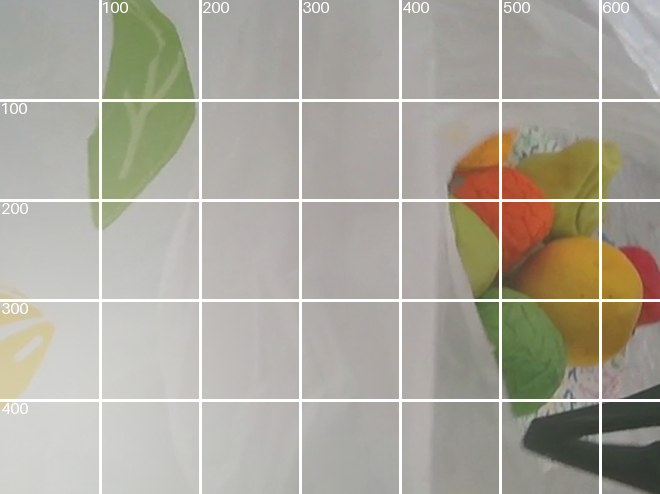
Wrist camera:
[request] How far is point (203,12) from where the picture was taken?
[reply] ~30.2 centimetres.
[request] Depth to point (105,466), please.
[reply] ~23.7 centimetres.
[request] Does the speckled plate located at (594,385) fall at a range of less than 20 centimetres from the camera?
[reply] No.
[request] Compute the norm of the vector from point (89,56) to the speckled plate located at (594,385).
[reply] ~37.5 centimetres.
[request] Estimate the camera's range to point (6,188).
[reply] ~25.0 centimetres.
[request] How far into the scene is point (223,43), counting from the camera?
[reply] ~29.8 centimetres.
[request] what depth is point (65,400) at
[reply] ~23.9 centimetres.
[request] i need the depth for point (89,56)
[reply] ~28.2 centimetres.
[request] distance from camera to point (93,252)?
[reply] ~26.0 centimetres.
